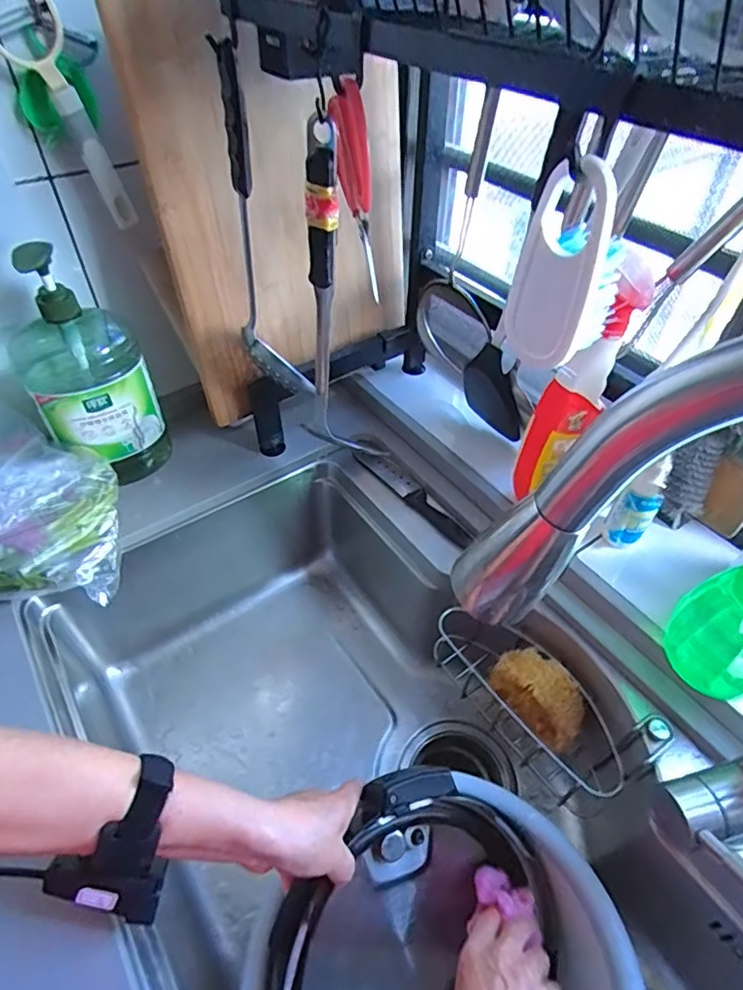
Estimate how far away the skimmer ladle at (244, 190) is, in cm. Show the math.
Edges: (206, 36), (290, 393)
Actual size across the view ≈ 33.7 cm
Apparent size = √((290 - 206)² + (393 - 36)²) = 367 px
Focal length ≈ 560 px
Distance = focal length × actual size / apparent size = 560 × 33.7 / 367 = 51.4 cm
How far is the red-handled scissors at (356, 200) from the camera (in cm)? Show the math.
Edges: (340, 77), (377, 304)
Actual size across the view ≈ 15.5 cm
Apparent size = √((377 - 340)² + (304 - 77)²) = 230 px
Distance = focal length × actual size / apparent size = 560 × 15.5 / 230 = 37.7 cm
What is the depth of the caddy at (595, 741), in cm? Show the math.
Edges: (444, 610), (653, 773)
Actual size across the view ≈ 28.1 cm
Apparent size = √((653 - 444)² + (773 - 610)²) = 265 px
Distance = focal length × actual size / apparent size = 560 × 28.1 / 265 = 59.4 cm
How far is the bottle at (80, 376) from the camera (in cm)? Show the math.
Edges: (16, 246), (141, 478)
Actual size across the view ≈ 29.8 cm
Apparent size = √((141 - 16)² + (478 - 246)²) = 264 px
Distance = focal length × actual size / apparent size = 560 × 29.8 / 264 = 63.2 cm
